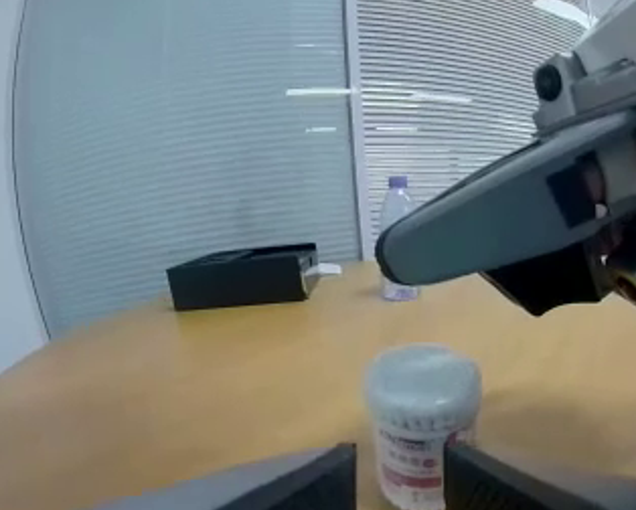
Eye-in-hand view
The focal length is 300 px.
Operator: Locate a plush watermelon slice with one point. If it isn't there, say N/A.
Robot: N/A
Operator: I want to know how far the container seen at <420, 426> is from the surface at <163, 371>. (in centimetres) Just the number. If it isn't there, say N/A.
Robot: 32.5
